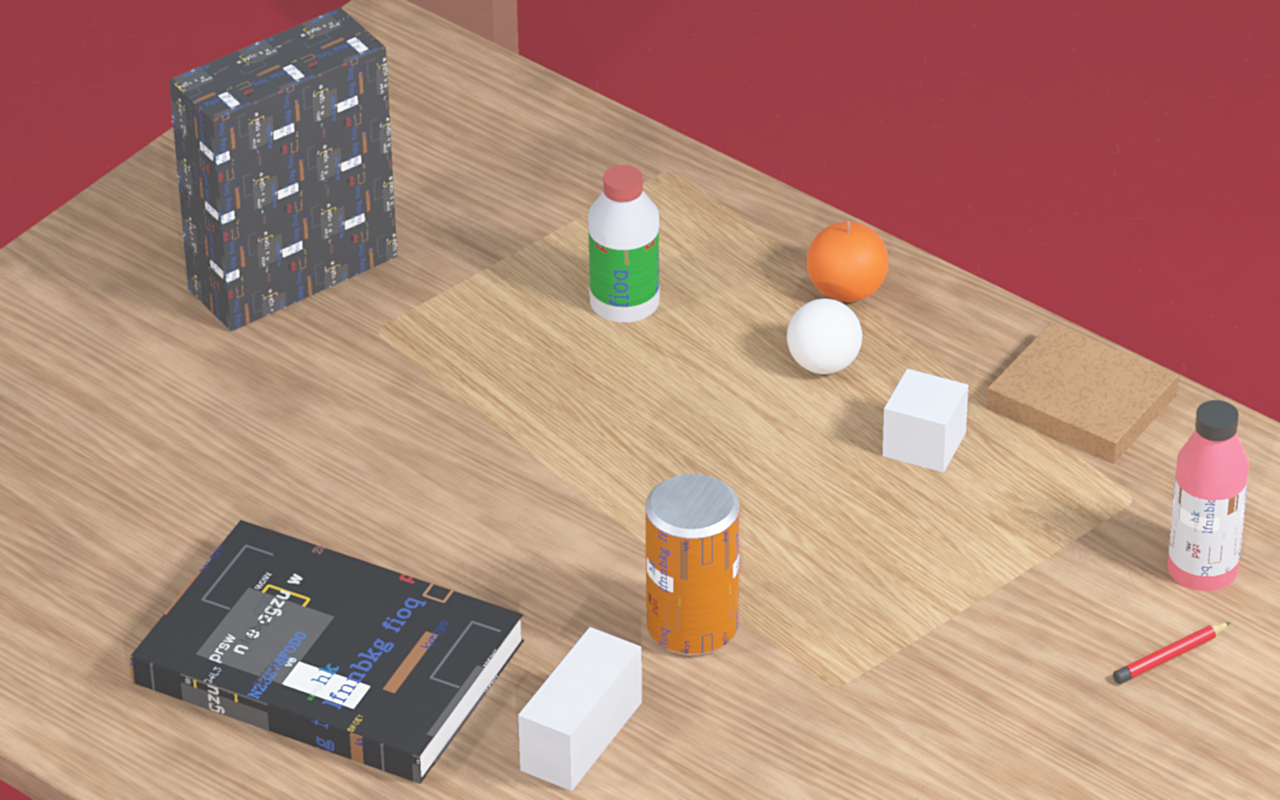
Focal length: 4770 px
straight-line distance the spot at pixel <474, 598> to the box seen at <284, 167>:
41 cm
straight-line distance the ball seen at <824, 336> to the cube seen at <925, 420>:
12 cm
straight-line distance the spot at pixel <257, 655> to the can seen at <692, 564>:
31 cm
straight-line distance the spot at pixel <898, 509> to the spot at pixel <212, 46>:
216 cm
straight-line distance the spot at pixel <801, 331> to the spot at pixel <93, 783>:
66 cm
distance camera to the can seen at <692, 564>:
334 cm
